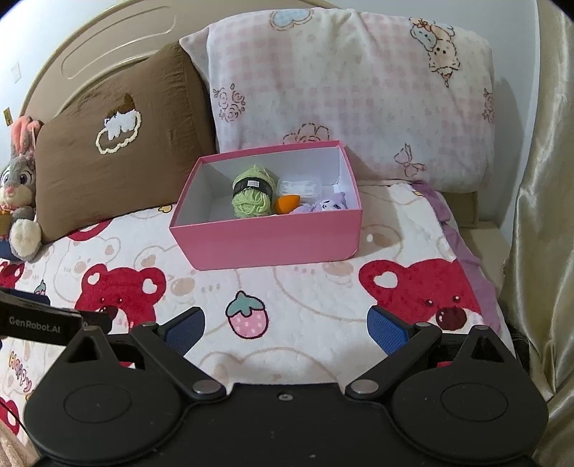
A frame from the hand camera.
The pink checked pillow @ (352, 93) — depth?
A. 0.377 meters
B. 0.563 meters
A
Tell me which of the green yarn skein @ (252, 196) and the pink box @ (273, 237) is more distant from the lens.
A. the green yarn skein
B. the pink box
A
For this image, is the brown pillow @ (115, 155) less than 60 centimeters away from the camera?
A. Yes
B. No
A
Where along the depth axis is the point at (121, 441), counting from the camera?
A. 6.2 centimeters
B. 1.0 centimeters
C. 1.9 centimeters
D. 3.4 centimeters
D
